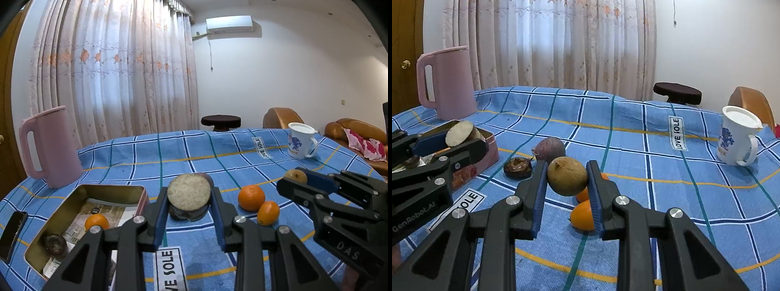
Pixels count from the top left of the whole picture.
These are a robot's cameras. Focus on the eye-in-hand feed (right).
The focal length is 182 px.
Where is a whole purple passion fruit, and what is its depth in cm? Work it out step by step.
Pixel: (550, 148)
Endpoints: (535, 157), (563, 143)
Size in the image = √((563 − 535)² + (157 − 143)²) = 31 px
Actual size ≈ 4.7 cm
Depth = focal length × actual size / size in the image = 182 × 4.7 / 31 = 27.6 cm
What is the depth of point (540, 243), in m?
0.154
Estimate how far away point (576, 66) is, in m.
1.465
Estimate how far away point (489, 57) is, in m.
1.045
